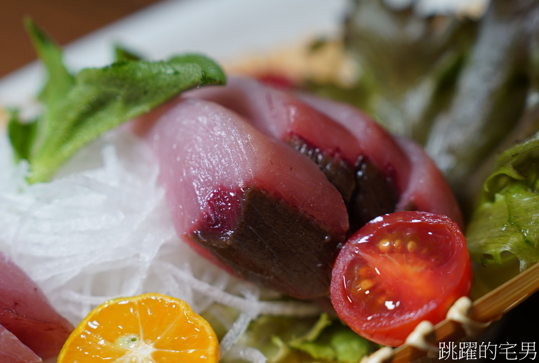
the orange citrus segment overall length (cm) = 2
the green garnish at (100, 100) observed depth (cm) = 14
